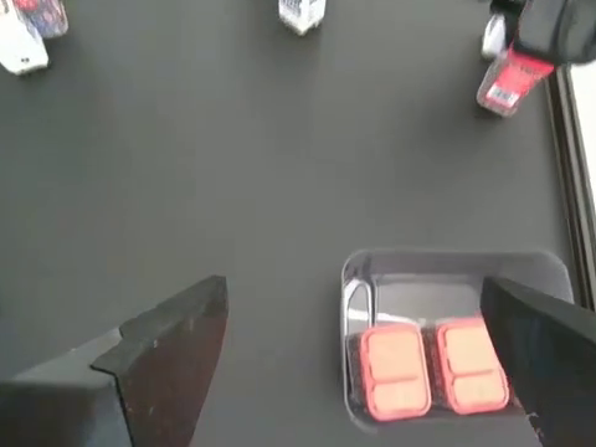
what is distance between the spot at (293, 108) and the spot at (132, 42)
Answer in cm. Return JSON. -> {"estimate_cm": 20.8}
The spot at (458, 108) is further than the spot at (167, 286) by how much? Answer in cm. Return JSON. -> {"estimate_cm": 7.6}
Distance from camera to the spot at (293, 108): does it exceed 30 centimeters? Return JSON. -> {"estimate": true}
